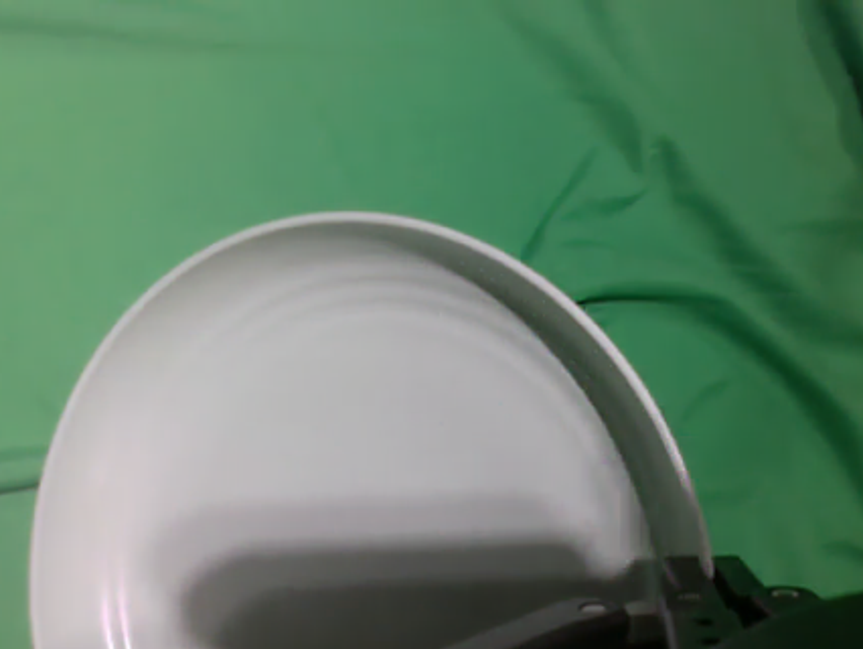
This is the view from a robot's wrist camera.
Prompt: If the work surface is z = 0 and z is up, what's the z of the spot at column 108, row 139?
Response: approx. 0.000 m

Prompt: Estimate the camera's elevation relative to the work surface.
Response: approx. 0.464 m

